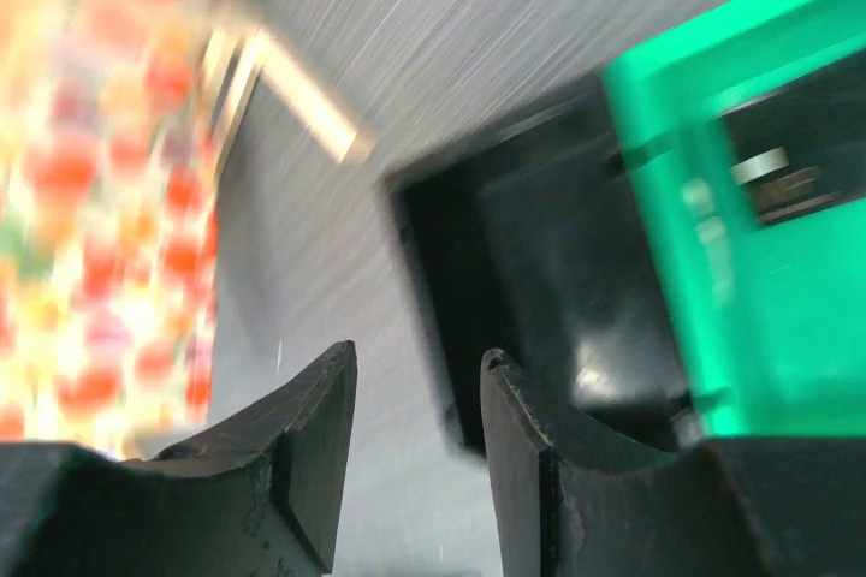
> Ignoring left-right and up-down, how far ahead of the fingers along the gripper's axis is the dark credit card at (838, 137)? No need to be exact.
9 centimeters
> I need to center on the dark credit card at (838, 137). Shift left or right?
right
